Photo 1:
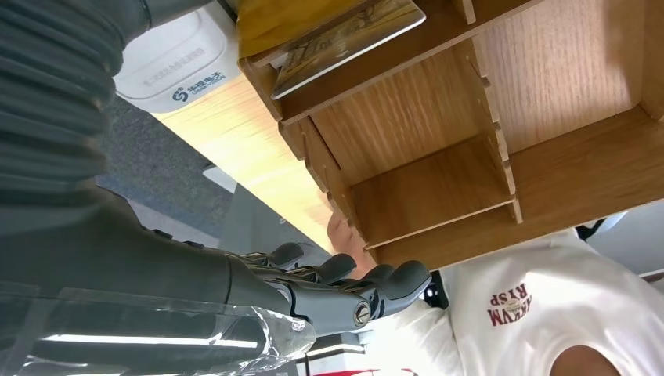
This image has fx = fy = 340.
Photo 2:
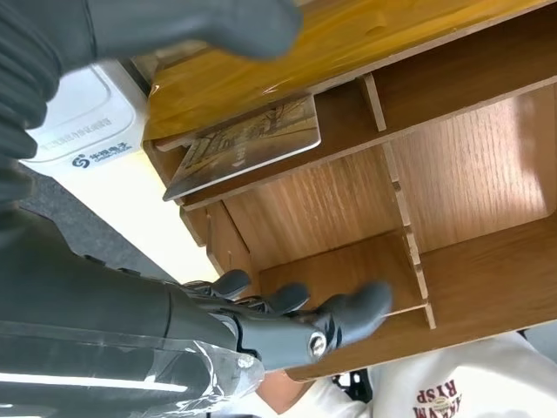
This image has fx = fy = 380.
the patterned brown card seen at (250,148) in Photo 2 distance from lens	13cm
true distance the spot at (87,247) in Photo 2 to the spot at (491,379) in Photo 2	150cm
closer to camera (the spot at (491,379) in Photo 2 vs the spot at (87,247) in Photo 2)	the spot at (491,379) in Photo 2
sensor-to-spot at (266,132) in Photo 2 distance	14cm
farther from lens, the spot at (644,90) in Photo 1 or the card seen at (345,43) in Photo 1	the spot at (644,90) in Photo 1
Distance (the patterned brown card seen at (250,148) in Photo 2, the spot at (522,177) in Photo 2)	18cm
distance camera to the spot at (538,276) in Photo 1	65cm
